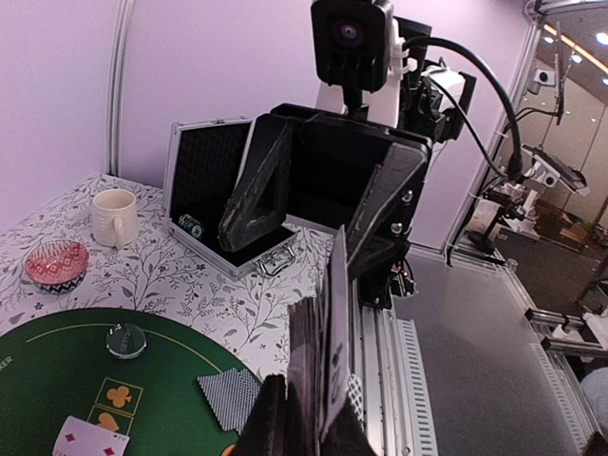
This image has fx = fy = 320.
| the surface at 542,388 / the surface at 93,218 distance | 975 millimetres |
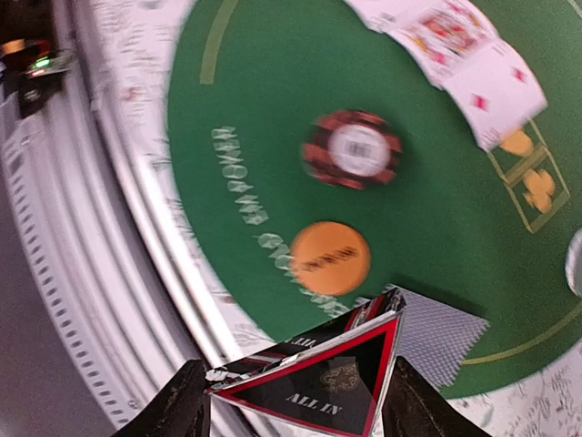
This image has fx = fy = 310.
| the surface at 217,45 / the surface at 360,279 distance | 200 millimetres |
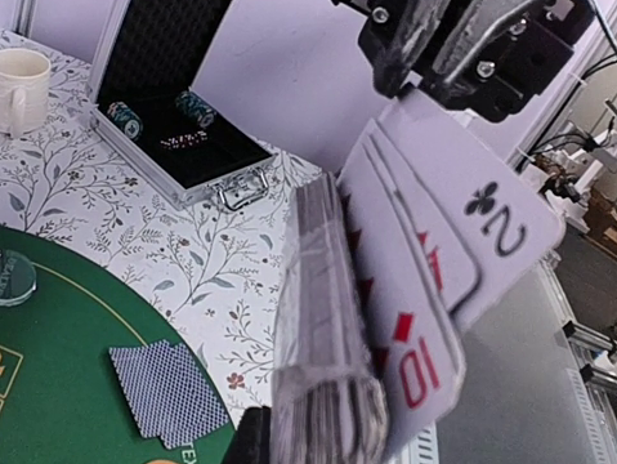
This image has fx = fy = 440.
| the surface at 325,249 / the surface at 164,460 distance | 302 millimetres |
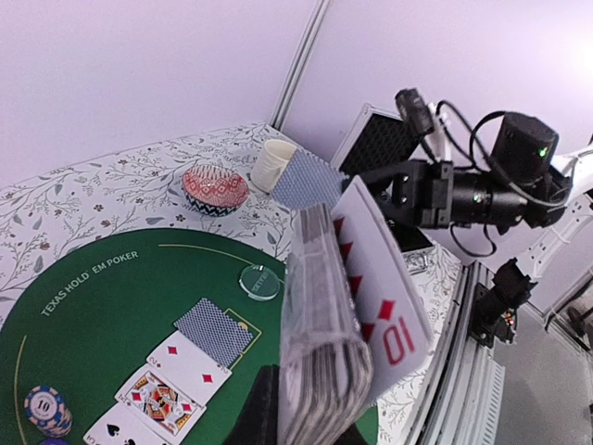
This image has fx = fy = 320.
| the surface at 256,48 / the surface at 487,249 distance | 807 millimetres |
